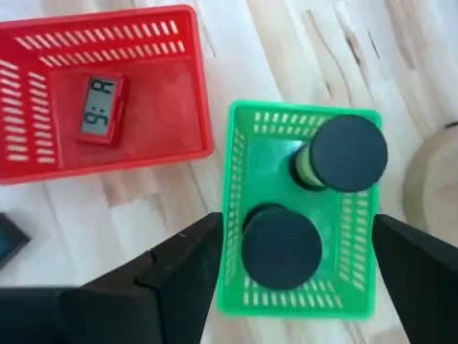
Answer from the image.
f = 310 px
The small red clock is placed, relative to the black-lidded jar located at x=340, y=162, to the left in this shot.
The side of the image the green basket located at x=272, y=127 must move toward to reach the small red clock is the left.
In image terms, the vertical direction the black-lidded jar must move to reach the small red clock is up.
